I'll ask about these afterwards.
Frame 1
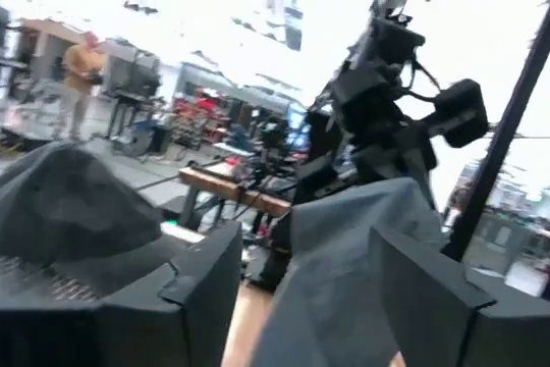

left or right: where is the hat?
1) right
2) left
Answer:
2) left
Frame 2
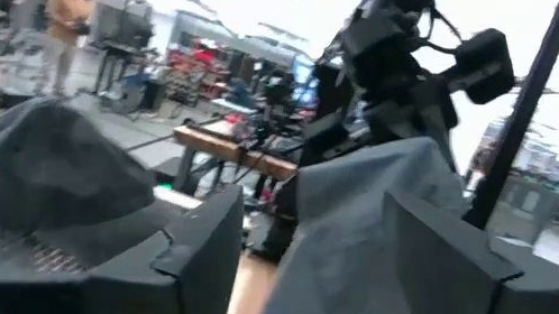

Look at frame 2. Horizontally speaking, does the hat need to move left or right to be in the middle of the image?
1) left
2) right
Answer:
2) right
